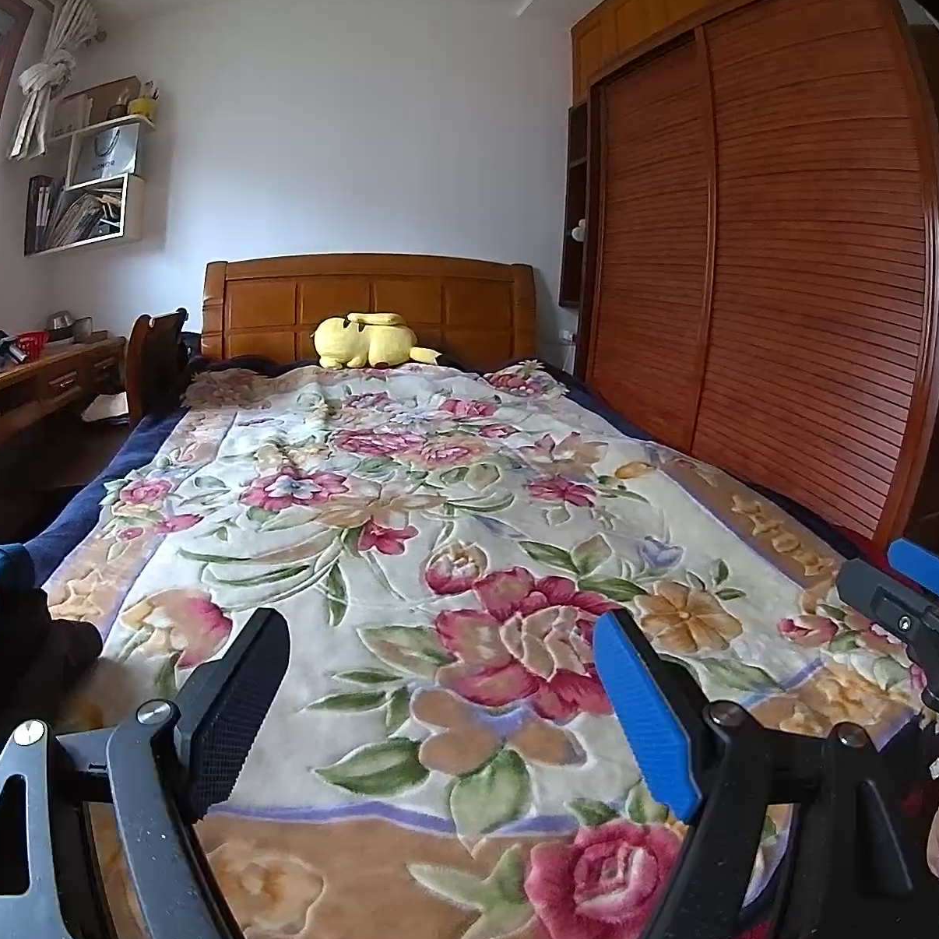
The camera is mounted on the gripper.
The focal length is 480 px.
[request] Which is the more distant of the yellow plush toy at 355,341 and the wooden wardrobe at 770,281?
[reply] yellow plush toy
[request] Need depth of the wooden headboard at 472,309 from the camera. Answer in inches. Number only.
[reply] 79
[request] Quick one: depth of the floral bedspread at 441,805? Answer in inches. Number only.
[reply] 13
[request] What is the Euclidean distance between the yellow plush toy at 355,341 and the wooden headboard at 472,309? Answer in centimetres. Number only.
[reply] 60
